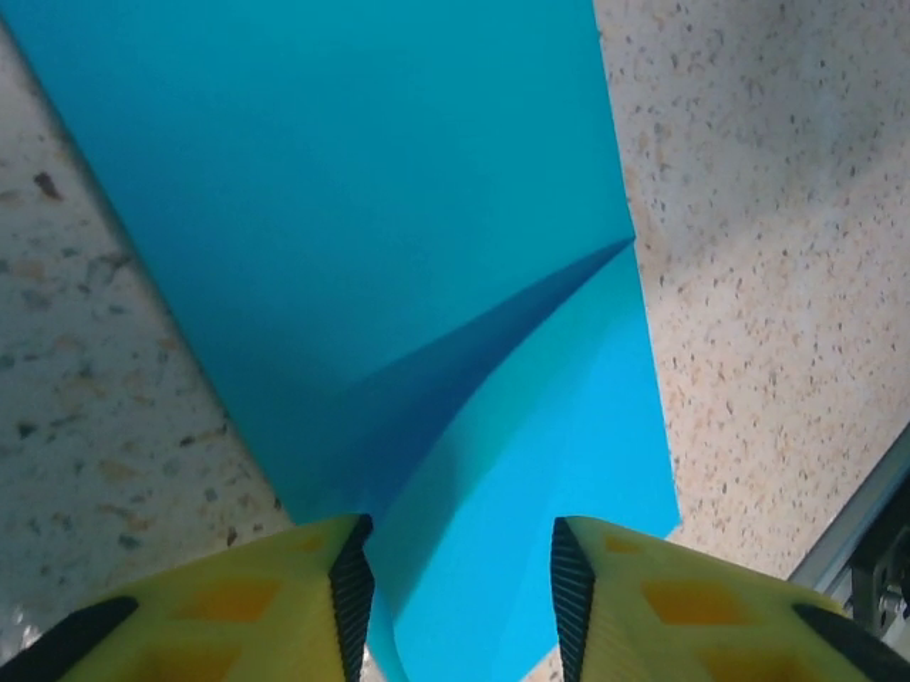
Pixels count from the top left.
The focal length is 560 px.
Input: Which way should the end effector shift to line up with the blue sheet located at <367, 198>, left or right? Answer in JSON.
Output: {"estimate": "left"}
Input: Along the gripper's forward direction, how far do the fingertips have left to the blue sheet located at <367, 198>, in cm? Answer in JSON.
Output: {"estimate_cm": 2.8}
